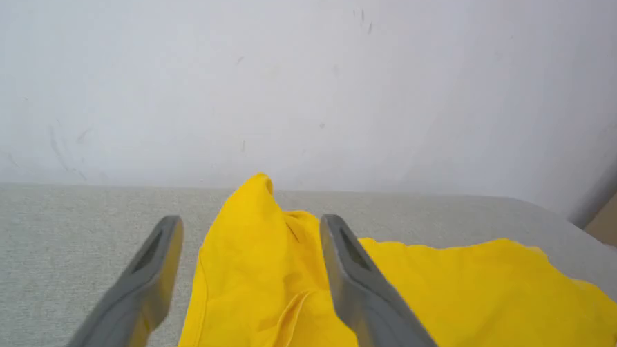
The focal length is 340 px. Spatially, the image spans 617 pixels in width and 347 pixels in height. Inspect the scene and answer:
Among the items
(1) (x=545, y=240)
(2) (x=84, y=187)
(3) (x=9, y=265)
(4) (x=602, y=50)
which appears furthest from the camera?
(4) (x=602, y=50)

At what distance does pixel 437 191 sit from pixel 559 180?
1.250 ft

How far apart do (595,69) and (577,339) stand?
0.65 metres

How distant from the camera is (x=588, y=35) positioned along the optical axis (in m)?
0.67

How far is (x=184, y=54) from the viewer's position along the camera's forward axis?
0.42 metres

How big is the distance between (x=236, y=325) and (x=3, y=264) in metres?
0.18

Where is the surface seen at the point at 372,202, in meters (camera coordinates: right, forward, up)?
(0.080, 0.444, -0.036)

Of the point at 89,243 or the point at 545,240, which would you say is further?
the point at 545,240

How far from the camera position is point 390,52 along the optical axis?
53.4 centimetres

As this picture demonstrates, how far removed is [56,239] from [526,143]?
856mm

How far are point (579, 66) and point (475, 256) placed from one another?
0.57 meters

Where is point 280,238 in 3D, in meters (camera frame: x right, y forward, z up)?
(-0.020, 0.249, -0.047)

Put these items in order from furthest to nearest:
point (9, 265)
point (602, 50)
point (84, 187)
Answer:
point (602, 50), point (84, 187), point (9, 265)

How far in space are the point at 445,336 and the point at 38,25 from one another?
0.50m

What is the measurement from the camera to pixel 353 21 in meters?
0.48

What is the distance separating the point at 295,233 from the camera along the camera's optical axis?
28.0 cm

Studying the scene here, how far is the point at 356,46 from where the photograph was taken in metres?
0.51

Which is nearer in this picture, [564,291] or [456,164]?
[564,291]

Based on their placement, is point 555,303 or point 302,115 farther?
point 302,115

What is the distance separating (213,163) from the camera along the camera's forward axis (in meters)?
0.52

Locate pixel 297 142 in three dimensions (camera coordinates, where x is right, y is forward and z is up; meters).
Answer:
(-0.019, 0.558, 0.050)

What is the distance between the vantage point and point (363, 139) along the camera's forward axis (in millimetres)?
604

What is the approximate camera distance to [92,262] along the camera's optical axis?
9.48 inches
